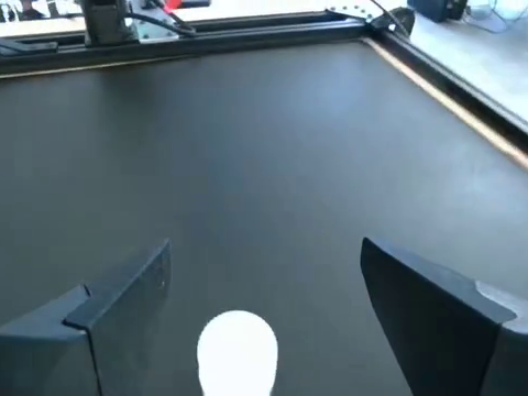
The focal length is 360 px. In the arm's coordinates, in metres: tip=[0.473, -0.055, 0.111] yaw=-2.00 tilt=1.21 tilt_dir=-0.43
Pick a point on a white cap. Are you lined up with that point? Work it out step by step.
White cap: at (237, 347)
Spot straight below the gripper: (268, 339)
Offset right in the picture ≈ -0.012 m
Offset up in the picture ≈ -0.002 m
Picture right, in the arm's axes = (cos(yaw), sin(yaw)) = (cos(-2.00), sin(-2.00)) = (-0.416, -0.909)
Picture up, in the arm's axes = (-sin(yaw), cos(yaw)) = (0.909, -0.416)
Move = offset right × picture right + offset up × picture up = -0.012 × (-0.416, -0.909) + (-0.002) × (0.909, -0.416) = (0.003, 0.012) m
Goal = tip + move = (0.473, -0.055) + (0.003, 0.012) = (0.476, -0.043) m
Length of the move = √(0.003² + 0.012²) = 0.012 m
Lined up (within 0.02 m)? 0.012 < 0.02, so yes
